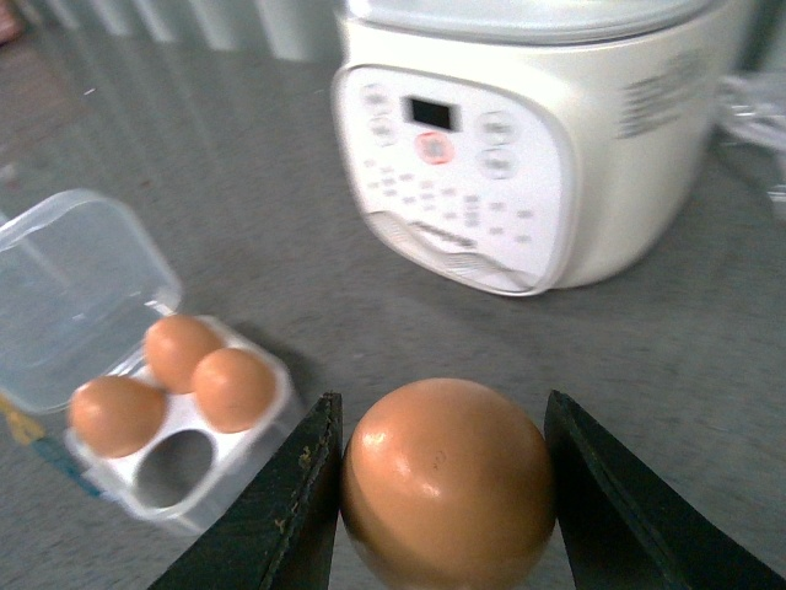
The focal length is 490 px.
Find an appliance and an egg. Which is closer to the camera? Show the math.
Appliance: at (522, 138), depth ≈ 21.0 cm
Egg: at (448, 473), depth ≈ 7.8 cm
Compare the depths: 7.8 < 21.0
Closer to the camera: egg
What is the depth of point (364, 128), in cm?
26.8
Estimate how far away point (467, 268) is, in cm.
29.5
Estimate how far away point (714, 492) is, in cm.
22.1
